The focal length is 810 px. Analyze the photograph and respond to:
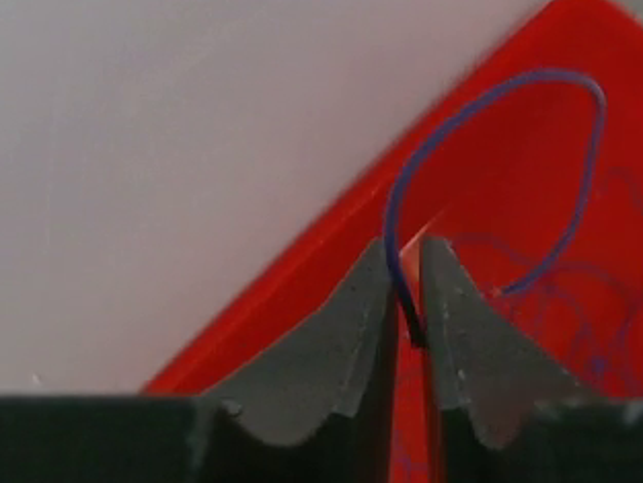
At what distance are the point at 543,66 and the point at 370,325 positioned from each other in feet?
1.433

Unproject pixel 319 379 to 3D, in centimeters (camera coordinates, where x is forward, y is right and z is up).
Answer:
(8.6, -0.1, -1.4)

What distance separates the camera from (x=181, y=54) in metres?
0.341

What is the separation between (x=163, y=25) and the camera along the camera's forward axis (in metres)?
0.324

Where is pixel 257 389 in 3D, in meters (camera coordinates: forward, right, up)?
(0.082, -0.007, -0.015)

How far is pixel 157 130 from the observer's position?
36.6cm

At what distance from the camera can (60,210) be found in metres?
0.365

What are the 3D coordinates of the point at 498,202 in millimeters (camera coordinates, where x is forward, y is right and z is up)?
(531, 115, 25)

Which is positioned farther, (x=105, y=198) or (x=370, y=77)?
(x=370, y=77)

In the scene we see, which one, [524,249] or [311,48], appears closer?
[311,48]

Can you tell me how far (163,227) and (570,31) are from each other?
10.82 inches

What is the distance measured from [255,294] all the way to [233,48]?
0.622ft

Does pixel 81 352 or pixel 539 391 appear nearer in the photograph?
pixel 539 391

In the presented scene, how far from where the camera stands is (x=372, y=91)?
17.64 inches

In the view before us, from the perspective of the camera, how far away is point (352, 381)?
0.087 meters

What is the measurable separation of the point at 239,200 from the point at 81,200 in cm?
9.7

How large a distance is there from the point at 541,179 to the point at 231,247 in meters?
0.209

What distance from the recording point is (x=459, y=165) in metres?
0.525

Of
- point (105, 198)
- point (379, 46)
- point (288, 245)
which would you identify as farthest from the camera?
point (288, 245)

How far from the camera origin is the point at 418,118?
0.499 metres

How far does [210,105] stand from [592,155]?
266 millimetres

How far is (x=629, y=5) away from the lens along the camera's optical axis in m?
0.553

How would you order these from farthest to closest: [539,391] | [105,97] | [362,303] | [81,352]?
[81,352] > [105,97] > [362,303] > [539,391]
